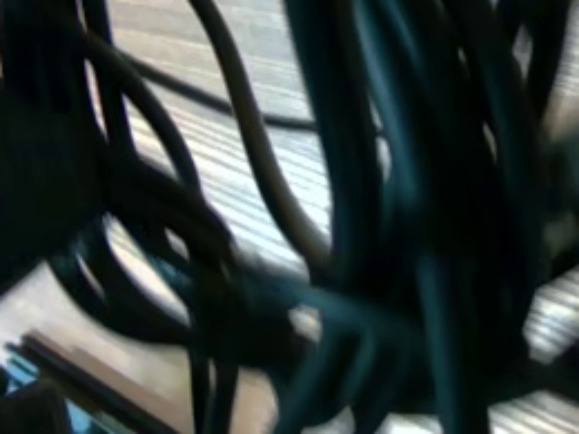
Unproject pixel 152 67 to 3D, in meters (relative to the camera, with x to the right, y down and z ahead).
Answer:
(-0.069, -0.078, 0.389)

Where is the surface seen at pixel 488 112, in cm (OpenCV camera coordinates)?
(2.5, -1.3, 8.7)

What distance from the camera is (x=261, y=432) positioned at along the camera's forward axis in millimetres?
439

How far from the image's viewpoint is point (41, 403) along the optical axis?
0.10 m

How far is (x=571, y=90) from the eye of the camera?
0.23 metres

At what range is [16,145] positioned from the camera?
4.01 inches

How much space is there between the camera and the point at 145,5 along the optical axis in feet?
1.23

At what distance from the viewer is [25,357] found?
595mm

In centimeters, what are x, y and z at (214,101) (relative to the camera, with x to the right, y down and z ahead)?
(-3.5, -5.8, 36.5)

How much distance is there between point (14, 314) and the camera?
2.042 ft

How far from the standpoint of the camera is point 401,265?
9.4 cm

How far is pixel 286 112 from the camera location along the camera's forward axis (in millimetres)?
333
